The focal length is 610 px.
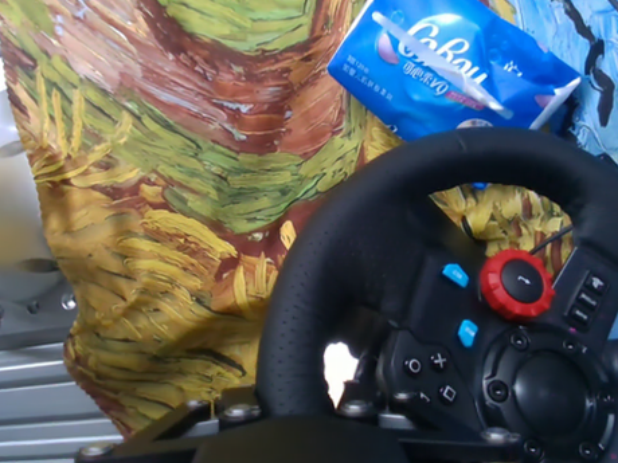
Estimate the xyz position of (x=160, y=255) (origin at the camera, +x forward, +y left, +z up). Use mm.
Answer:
(542, 133, -22)

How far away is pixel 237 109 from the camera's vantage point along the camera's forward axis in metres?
0.496

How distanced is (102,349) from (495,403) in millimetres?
367

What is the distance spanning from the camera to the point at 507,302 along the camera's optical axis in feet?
0.951

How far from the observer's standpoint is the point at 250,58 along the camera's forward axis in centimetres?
48.4

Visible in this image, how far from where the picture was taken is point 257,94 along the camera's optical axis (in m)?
0.488

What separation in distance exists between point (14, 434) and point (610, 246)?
62.4 cm

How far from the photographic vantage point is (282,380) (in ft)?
0.819

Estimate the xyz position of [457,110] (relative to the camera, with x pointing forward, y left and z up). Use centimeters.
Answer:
(39.4, -9.6, 7.8)

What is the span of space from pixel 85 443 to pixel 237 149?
13.92 inches

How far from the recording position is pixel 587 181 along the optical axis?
32.1cm

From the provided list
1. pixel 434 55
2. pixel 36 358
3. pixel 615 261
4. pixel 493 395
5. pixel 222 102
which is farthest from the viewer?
pixel 36 358

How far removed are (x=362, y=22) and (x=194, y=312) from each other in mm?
269

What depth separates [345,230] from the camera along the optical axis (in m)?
0.278

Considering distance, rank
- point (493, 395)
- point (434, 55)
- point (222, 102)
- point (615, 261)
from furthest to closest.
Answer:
point (222, 102) → point (434, 55) → point (615, 261) → point (493, 395)

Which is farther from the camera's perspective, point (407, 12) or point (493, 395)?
point (407, 12)

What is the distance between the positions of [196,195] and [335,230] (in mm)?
273

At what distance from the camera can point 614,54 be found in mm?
399

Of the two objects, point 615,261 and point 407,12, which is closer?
point 615,261

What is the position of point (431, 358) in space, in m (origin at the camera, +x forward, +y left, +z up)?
(0.277, -0.056, -0.058)

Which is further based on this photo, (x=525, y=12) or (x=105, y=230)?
(x=105, y=230)

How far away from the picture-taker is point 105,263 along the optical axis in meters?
0.550

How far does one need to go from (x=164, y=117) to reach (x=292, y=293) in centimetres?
30.5
